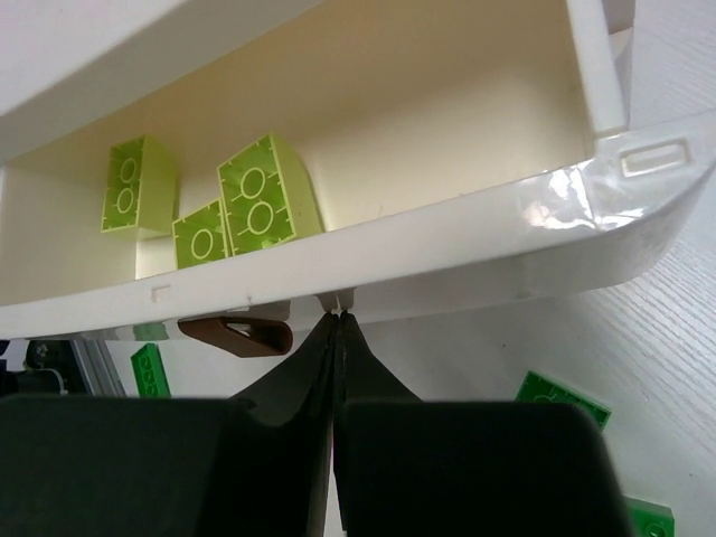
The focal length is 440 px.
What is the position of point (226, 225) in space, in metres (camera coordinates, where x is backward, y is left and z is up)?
(-0.175, 0.053, 0.020)

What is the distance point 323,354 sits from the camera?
0.105 m

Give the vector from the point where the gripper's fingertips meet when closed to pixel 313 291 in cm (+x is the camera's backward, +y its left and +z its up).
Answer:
(4.2, 0.5, 1.3)

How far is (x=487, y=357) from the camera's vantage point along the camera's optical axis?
0.298m

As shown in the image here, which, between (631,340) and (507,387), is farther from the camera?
(507,387)

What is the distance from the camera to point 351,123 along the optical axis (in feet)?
0.629

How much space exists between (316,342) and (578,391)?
218 mm

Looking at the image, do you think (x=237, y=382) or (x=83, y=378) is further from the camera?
(x=83, y=378)

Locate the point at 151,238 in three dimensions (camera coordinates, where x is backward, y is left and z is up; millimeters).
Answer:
(-245, 116, 20)

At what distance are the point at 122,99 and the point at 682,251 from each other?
292 millimetres

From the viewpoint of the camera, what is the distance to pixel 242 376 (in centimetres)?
40.6

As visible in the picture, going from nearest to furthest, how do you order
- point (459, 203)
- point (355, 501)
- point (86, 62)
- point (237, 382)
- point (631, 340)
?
1. point (355, 501)
2. point (459, 203)
3. point (86, 62)
4. point (631, 340)
5. point (237, 382)

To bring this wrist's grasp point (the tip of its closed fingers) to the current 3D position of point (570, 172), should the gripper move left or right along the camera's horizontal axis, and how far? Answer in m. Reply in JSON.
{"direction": "right", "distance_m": 0.045}

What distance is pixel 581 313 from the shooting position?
27.3cm

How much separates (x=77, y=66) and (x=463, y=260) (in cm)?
13.1

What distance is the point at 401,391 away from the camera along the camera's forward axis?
0.085 metres

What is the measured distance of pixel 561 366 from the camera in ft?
0.901

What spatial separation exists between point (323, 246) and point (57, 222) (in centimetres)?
18.2

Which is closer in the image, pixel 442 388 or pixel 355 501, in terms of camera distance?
pixel 355 501

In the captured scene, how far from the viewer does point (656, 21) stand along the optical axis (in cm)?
27.6

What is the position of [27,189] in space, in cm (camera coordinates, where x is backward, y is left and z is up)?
(-20.7, 15.8, 4.1)

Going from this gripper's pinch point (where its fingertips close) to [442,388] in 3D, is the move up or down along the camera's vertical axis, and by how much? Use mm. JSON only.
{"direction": "down", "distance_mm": 64}

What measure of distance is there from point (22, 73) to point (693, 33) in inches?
13.81

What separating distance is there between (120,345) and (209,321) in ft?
1.438

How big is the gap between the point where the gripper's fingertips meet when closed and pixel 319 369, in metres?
0.055

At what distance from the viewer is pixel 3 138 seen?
0.552 feet

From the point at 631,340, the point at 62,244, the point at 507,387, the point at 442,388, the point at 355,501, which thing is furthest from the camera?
the point at 442,388
